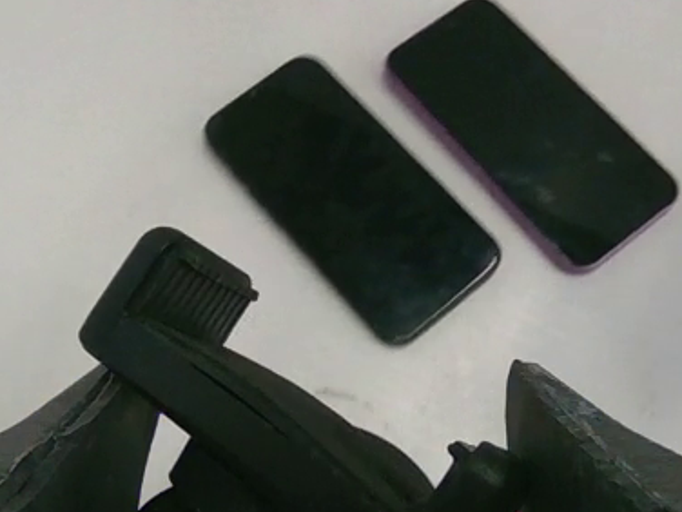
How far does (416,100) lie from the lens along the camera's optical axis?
1.293ft

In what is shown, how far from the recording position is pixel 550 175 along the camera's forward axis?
0.372 meters

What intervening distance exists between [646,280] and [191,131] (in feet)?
0.750

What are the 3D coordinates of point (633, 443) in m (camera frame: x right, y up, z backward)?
(0.038, -0.024, -0.101)

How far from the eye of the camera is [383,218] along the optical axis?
0.368 meters

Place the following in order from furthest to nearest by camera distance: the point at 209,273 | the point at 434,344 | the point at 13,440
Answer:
the point at 434,344
the point at 209,273
the point at 13,440

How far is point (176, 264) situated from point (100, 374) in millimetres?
23

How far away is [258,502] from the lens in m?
0.123

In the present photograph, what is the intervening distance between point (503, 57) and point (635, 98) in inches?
2.72

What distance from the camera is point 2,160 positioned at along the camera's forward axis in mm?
392

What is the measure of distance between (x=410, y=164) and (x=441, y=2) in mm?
101

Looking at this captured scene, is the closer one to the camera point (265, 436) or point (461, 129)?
point (265, 436)

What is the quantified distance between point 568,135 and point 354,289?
0.128 m

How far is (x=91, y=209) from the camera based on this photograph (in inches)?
14.95

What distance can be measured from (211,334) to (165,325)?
0.042ft

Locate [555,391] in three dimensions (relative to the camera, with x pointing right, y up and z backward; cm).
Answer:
(3.4, -2.1, -12.2)

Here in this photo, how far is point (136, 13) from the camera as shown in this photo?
16.71 inches

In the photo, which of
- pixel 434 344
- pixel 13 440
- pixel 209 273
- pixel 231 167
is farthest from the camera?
pixel 231 167

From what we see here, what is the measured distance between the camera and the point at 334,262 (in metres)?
0.361

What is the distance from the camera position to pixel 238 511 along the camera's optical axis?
123 millimetres

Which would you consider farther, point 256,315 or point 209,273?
point 256,315

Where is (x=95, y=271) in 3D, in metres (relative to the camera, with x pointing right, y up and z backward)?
(-0.115, -0.007, -0.367)

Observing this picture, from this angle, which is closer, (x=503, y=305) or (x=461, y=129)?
(x=503, y=305)
